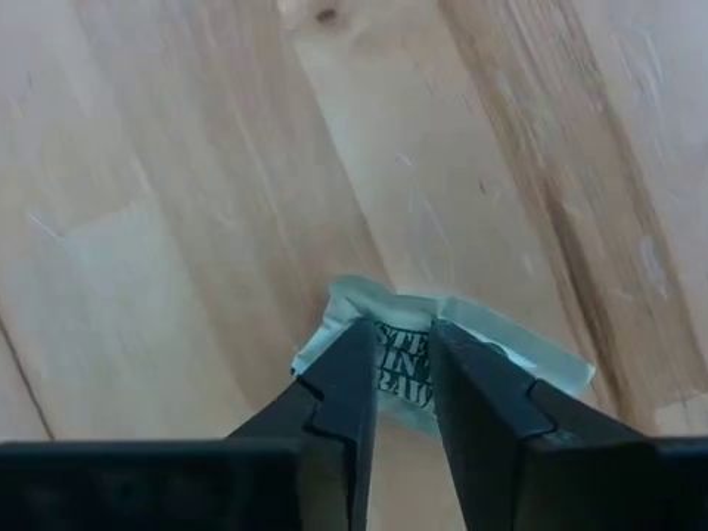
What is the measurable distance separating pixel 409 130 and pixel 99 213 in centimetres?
7.2

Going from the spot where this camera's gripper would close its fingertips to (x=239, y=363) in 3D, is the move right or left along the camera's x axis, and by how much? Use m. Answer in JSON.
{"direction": "left", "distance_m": 0.040}

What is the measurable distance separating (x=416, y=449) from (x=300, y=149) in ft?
0.234

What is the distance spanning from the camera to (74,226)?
0.367 feet

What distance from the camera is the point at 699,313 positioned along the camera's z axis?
9.9 centimetres

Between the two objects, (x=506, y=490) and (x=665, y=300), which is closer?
(x=506, y=490)

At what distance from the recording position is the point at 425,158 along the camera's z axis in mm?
102

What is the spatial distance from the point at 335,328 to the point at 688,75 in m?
0.090

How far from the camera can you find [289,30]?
103mm

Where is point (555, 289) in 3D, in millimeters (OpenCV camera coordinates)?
(43, 5, 102)

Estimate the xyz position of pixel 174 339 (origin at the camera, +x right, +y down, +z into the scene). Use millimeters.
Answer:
(-41, 17, 112)

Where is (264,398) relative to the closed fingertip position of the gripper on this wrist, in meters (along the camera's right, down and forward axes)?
(-0.034, 0.013, 0.002)

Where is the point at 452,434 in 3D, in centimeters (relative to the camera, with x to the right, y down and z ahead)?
(1.8, 3.1, 8.9)

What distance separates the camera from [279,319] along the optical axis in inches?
4.28

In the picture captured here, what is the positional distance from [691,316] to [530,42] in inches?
2.64

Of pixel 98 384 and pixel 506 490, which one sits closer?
pixel 506 490

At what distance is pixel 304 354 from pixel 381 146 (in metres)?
0.049

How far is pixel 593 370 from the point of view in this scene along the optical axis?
0.102 m

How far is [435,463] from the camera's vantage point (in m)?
0.108

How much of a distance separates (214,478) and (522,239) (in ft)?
0.274

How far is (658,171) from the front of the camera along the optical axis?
97mm

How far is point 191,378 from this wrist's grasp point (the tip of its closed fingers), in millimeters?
52

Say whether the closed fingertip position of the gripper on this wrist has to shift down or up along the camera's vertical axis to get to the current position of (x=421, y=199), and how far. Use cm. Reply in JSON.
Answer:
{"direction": "up", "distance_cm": 3.2}

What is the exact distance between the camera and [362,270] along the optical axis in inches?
4.17

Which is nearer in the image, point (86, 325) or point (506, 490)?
point (506, 490)
